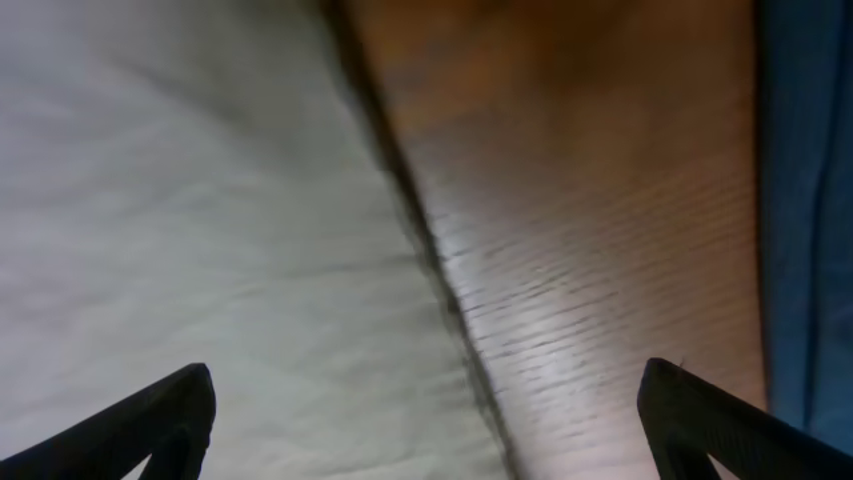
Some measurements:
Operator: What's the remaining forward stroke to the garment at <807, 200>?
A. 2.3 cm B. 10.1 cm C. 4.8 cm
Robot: C
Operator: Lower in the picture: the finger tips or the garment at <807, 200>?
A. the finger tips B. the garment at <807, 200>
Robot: A
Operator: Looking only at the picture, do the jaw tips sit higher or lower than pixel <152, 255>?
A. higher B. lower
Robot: B
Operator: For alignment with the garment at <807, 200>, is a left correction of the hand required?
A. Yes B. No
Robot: B
